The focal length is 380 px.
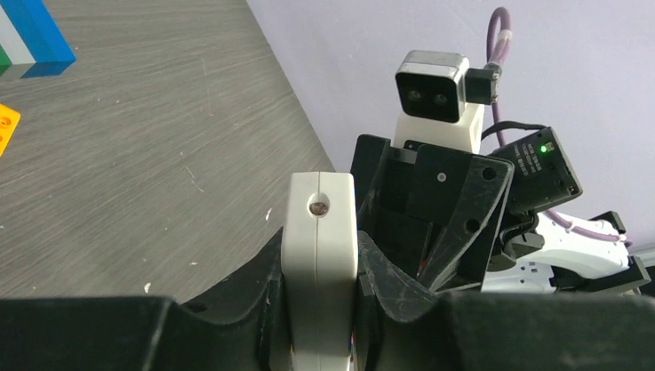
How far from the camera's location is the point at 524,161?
29.3 centimetres

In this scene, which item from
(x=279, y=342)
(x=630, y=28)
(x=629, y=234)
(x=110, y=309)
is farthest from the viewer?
(x=629, y=234)

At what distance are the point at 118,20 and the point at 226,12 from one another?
0.253 metres

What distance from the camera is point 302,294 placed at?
105mm

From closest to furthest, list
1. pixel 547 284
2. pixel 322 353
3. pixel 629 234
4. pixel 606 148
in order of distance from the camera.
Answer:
pixel 322 353
pixel 547 284
pixel 606 148
pixel 629 234

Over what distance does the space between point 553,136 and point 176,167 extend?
15.48 inches

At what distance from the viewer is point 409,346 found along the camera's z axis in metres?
0.048

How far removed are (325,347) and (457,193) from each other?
15.9 centimetres

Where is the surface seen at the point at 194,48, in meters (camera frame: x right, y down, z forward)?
(-0.197, -0.203, 0.565)

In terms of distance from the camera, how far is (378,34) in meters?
0.727

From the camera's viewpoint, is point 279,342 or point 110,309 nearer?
point 110,309

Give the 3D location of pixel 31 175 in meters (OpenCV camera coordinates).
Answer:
(-0.252, -0.008, 0.323)

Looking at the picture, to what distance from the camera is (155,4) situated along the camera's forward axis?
0.525 metres

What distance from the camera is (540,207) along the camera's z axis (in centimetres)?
30.6

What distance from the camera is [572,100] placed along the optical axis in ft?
2.245

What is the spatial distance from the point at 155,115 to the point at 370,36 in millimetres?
444

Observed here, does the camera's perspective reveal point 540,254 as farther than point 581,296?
Yes

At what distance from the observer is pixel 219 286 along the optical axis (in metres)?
0.086

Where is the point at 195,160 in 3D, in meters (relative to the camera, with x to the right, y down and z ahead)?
(-0.170, -0.032, 0.493)

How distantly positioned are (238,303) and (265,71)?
0.701m

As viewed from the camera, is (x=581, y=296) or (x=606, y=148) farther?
(x=606, y=148)

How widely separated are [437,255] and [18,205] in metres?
0.326

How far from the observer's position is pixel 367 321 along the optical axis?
0.264 feet
